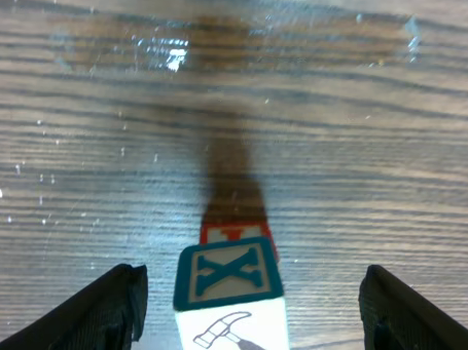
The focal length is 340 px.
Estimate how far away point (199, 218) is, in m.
0.145
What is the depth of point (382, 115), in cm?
13.3
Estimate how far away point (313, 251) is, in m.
0.156
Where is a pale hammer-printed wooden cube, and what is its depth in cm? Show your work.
Position in the image: (230, 307)
Edges: (173, 302), (283, 292)
Size in pixels = sqrt((283 - 173)^2 + (302 - 292)^2) = 110 px
Real size: about 3.1 cm
Distance from the camera = focal length * real size / size in pixels = 340 * 3.1 / 110 = 9.6 cm
